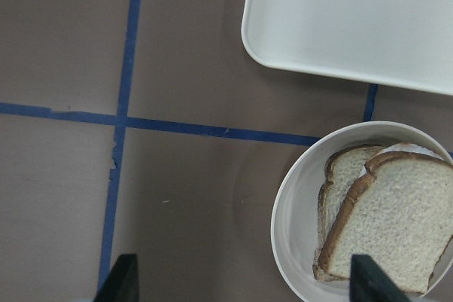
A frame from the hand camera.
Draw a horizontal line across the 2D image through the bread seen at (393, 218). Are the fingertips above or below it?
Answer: below
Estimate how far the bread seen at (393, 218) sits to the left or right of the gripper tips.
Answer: right: 153 mm
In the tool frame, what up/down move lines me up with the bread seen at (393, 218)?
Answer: down: 36 mm
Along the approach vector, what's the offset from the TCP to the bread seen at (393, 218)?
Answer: around 162 mm
